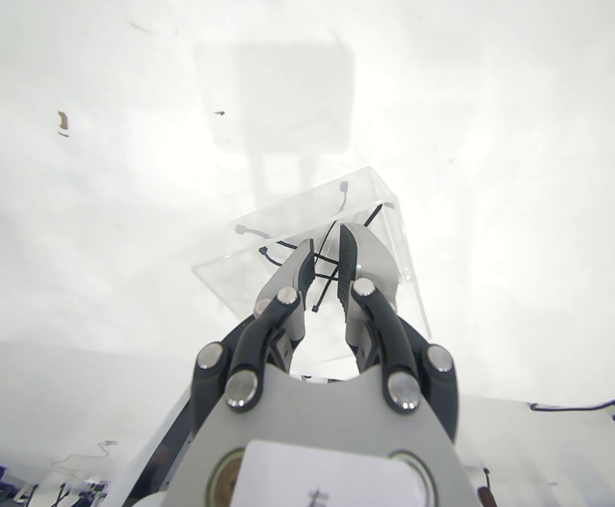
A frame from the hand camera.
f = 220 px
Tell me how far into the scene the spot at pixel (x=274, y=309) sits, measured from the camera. 3.1 in.
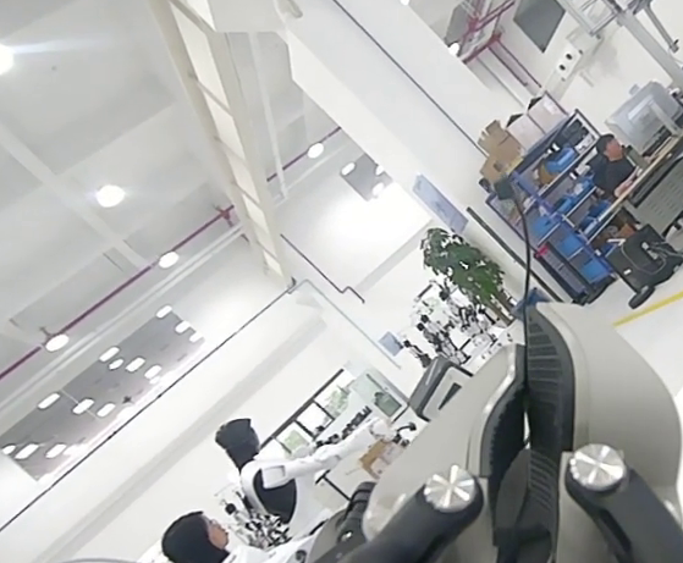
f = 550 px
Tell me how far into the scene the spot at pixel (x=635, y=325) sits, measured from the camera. 138.0 in.
